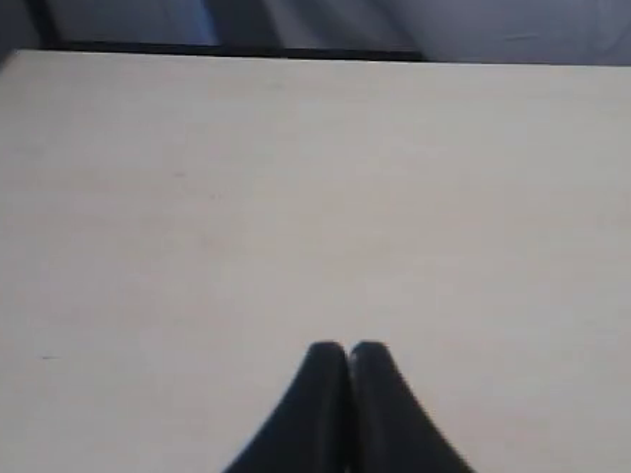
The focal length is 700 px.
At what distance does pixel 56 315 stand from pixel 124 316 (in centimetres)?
4.0

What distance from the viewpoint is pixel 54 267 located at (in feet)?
1.44

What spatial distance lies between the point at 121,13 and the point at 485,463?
2.946ft

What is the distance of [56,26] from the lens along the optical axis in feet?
2.38

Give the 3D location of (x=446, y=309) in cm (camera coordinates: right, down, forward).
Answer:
(7.3, 4.1, 39.0)

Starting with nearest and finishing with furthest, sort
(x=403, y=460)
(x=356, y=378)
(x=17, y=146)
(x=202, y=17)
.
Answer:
(x=403, y=460), (x=356, y=378), (x=17, y=146), (x=202, y=17)

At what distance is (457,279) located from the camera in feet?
1.33

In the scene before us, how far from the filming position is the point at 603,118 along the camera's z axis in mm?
499

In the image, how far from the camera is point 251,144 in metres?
0.51

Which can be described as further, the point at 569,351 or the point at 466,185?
the point at 466,185

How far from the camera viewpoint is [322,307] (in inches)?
15.75

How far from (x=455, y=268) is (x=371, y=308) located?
57 millimetres

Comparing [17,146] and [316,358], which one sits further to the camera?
[17,146]

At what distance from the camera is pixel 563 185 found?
0.45 meters

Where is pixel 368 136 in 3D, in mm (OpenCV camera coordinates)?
(38, -73, 506)

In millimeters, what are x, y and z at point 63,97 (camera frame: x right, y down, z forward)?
(-202, -112, 569)

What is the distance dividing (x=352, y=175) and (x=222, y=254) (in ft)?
0.35

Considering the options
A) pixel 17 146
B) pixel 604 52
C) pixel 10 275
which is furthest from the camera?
pixel 604 52

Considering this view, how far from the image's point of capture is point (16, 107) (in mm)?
565

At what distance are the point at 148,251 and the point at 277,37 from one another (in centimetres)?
56.0

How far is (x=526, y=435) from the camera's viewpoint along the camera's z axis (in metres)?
0.34

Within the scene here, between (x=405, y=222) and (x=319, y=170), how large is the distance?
78mm

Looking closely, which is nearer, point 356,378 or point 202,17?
point 356,378
